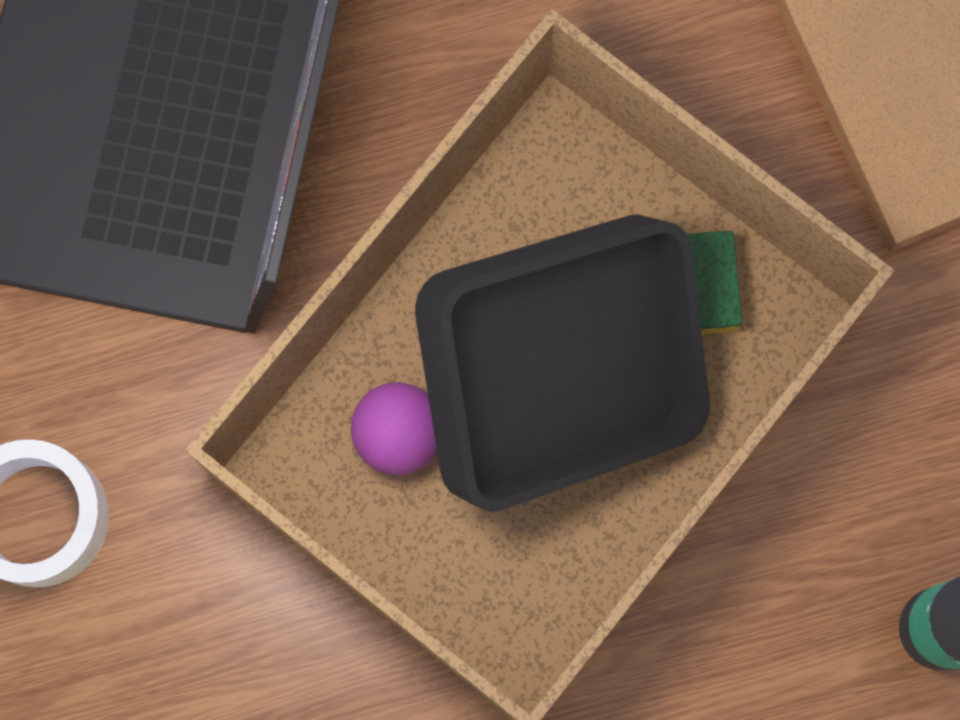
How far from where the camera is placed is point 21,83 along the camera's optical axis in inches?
65.40

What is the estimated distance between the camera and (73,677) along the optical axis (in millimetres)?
1596

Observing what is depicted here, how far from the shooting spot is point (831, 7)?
1.65 metres

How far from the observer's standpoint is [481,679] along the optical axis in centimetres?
147.6

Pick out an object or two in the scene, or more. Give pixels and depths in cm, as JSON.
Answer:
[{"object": "ball", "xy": [394, 429], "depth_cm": 155.7}]

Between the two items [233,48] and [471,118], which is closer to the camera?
[471,118]

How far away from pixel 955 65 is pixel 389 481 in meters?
0.52

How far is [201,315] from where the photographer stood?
1.63m

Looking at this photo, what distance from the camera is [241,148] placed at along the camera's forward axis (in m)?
1.65

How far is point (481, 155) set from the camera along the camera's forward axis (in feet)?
5.44

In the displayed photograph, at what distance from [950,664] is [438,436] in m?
0.38

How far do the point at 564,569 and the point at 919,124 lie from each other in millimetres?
418

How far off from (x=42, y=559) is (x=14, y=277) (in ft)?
0.68

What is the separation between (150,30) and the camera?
166.7cm

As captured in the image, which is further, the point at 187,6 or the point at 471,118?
the point at 187,6

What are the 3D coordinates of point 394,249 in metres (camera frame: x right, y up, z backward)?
(-0.062, 0.080, -1.614)

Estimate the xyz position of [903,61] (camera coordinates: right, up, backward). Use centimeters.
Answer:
(31.3, 22.1, -164.0)
